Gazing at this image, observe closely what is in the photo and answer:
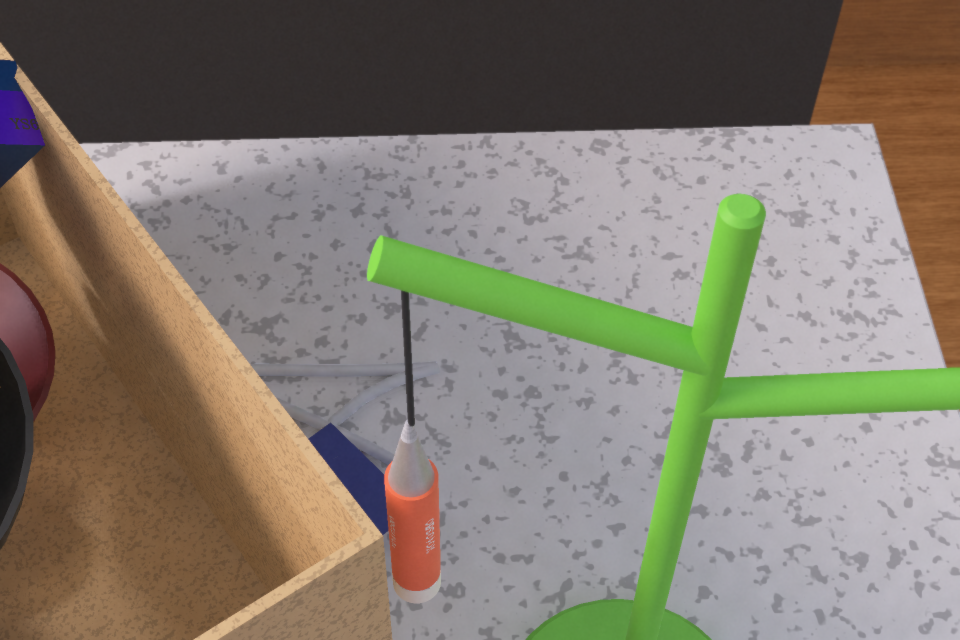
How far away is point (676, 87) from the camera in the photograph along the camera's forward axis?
3.472 feet

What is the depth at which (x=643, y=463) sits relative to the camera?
2.467 ft

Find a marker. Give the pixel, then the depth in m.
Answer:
[413, 520], 0.502 m

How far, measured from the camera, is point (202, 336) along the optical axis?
0.542 m

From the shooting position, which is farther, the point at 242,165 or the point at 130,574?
the point at 242,165

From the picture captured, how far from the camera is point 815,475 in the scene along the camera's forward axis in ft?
2.456

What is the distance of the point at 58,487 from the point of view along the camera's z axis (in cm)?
73.6

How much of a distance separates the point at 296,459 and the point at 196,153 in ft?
1.383

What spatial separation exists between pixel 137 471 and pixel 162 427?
0.100 ft

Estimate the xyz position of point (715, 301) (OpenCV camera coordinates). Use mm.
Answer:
(67, -5, 403)

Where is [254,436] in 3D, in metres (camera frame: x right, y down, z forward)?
(-0.087, 0.045, 0.550)

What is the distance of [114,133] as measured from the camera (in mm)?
1069

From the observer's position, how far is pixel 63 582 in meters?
0.703

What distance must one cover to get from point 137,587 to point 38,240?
0.205 m

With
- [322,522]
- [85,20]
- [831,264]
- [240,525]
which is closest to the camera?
[322,522]

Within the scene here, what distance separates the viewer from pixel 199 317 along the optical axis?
1.742ft

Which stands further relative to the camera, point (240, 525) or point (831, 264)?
point (831, 264)

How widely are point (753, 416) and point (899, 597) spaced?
305 millimetres
